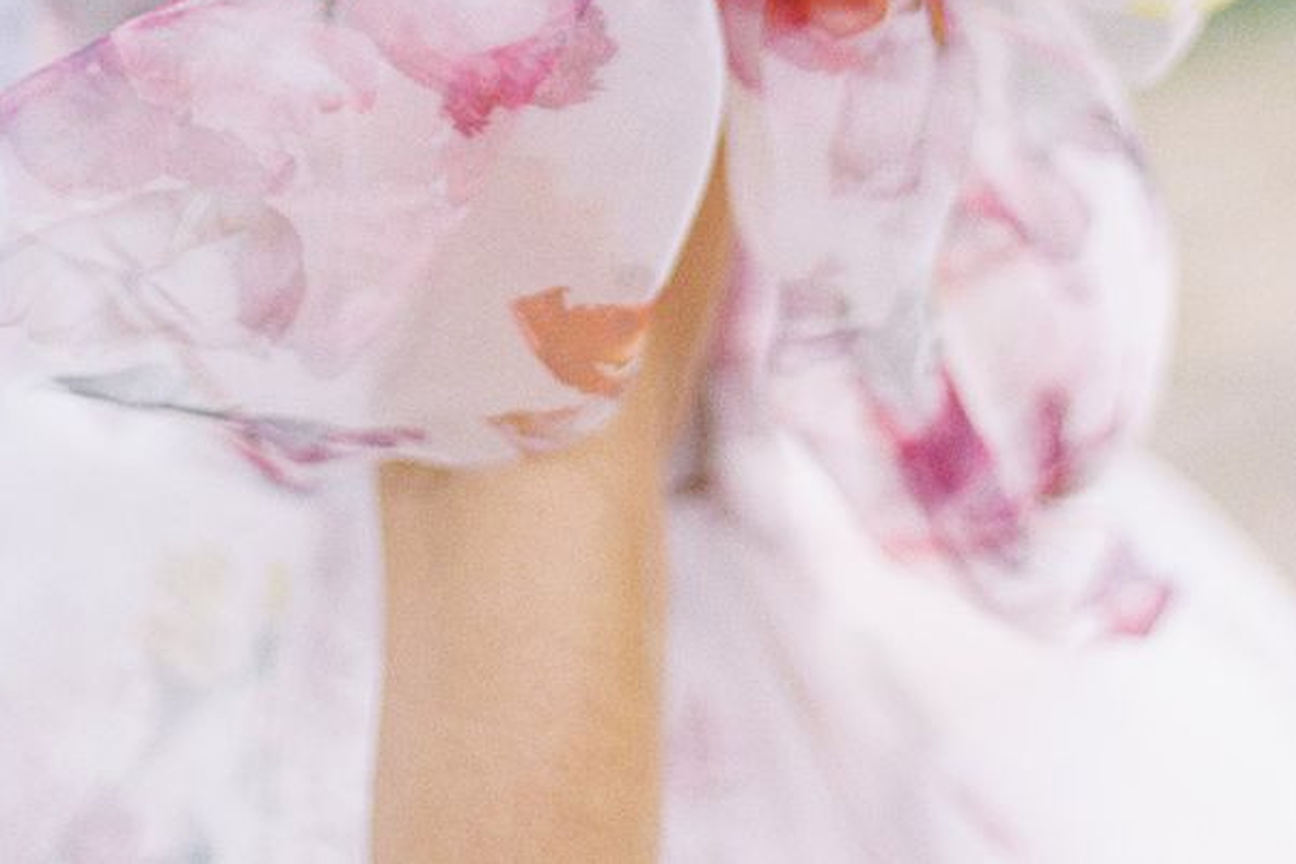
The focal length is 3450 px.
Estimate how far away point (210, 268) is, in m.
0.916
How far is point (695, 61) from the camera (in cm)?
92.1
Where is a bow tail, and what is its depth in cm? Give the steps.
Position in the image: (949, 283)
Opposite edges: (872, 24), (1046, 625)
Apparent size = sqrt((1046 - 872)^2 + (625 - 24)^2) = 626 px
Actual size ≈ 19.8 cm
Depth = focal length * actual size / apparent size = 3450 * 19.8 / 626 = 109.1 cm
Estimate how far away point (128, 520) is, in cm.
112.2
